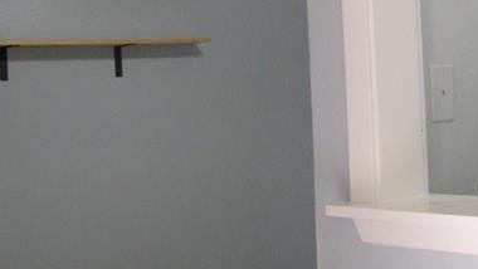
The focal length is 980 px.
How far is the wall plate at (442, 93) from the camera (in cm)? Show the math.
Edge pixels: (441, 63), (442, 123)
Physical span ≈ 12.0 cm
Apparent span = √((442 − 441)² + (123 − 63)²) = 60 px
Depth = focal length × physical span / apparent span = 980 × 12.0 / 60 = 196.0 cm
